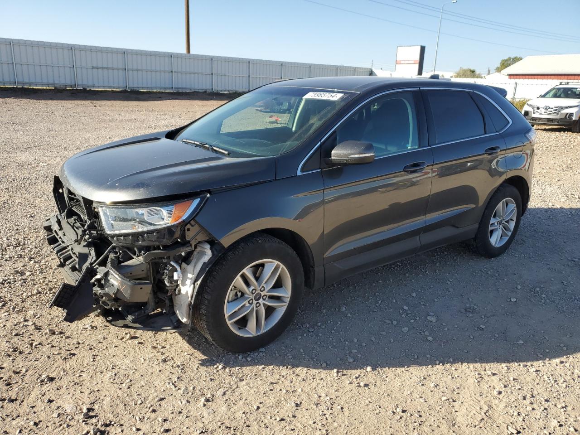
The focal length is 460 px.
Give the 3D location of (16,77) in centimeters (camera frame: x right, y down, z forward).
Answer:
(-1455, -745, 2458)

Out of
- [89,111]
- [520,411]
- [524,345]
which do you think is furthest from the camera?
[89,111]

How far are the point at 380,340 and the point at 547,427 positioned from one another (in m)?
1.23

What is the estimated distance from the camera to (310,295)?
14.0ft

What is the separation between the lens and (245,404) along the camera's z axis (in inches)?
113

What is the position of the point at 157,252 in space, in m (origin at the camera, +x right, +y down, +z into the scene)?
(-0.82, 0.22, 2.87)

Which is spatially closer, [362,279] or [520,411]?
[520,411]

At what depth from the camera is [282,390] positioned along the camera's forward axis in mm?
3010

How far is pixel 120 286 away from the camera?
2.85m

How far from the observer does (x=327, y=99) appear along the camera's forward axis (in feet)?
12.9

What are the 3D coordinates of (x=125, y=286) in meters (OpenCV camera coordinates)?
(-1.01, 0.42, 2.84)

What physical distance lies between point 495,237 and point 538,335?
1.57 metres

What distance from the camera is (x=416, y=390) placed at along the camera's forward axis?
3074 millimetres

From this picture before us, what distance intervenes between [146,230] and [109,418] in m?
1.11

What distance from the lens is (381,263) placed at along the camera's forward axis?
4.04 m

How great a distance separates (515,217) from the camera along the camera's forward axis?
530cm

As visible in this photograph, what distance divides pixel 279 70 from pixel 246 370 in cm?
3359

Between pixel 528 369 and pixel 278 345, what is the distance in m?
1.83

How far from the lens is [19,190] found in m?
6.97

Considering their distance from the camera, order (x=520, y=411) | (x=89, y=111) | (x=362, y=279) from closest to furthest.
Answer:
(x=520, y=411), (x=362, y=279), (x=89, y=111)

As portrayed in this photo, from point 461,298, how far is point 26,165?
8.01 meters

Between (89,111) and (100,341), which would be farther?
(89,111)

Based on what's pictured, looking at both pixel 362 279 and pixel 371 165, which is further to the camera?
pixel 362 279
